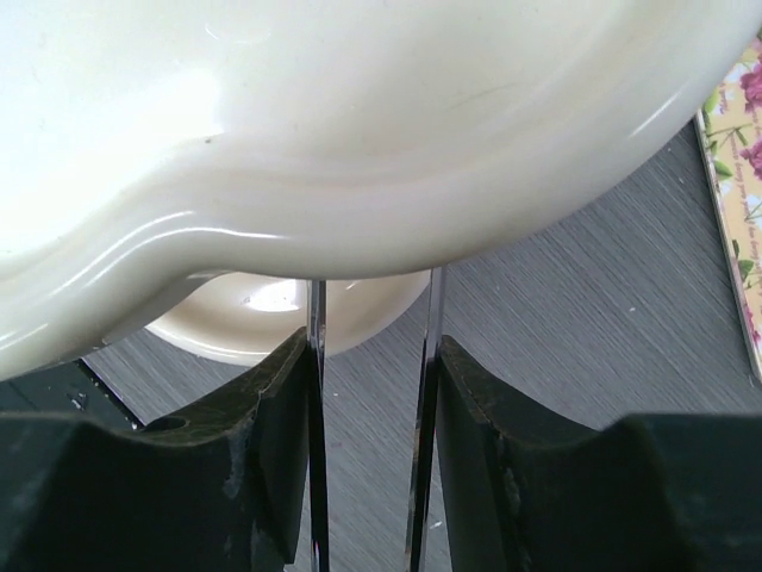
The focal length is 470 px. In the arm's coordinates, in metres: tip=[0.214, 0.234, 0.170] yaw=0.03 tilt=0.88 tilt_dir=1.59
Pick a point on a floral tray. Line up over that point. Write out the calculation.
Floral tray: pixel (729, 122)
Spot straight below the gripper: (374, 334)
Error right in the picture ≈ 0.229 m
Error up in the picture ≈ 0.126 m
Picture right, in the arm's axes = (cos(yaw), sin(yaw)) = (cos(0.03), sin(0.03)) = (1.000, 0.030)
Picture up, in the arm's axes = (-sin(yaw), cos(yaw)) = (-0.030, 1.000)
Move = error right · picture right + error up · picture up = 0.229 · (1.000, 0.030) + 0.126 · (-0.030, 1.000) = (0.225, 0.133) m
New position = tip + move = (0.214, 0.234) + (0.225, 0.133) = (0.439, 0.367) m
Distance to move = √(0.225² + 0.133²) = 0.261 m
Already lined up (within 0.02 m)? 0.261 ≥ 0.02, so no
